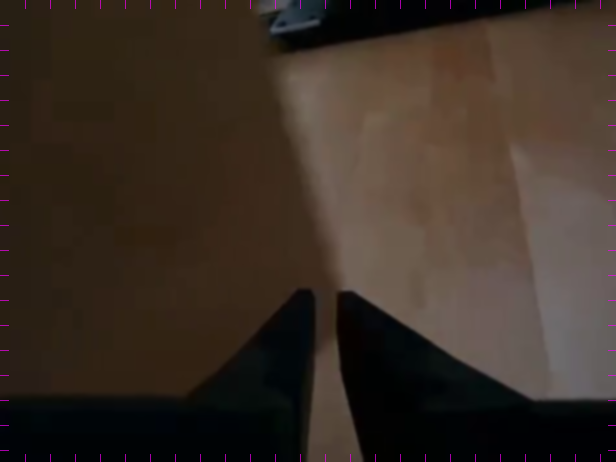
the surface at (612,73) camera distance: 27.2 cm.
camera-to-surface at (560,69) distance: 29.0 cm.
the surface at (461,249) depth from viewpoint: 20.3 cm.
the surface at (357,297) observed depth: 10.1 cm.
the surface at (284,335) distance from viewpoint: 7.7 cm.
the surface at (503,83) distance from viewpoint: 29.5 cm.
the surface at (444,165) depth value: 25.0 cm.
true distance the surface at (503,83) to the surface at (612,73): 6.1 cm.
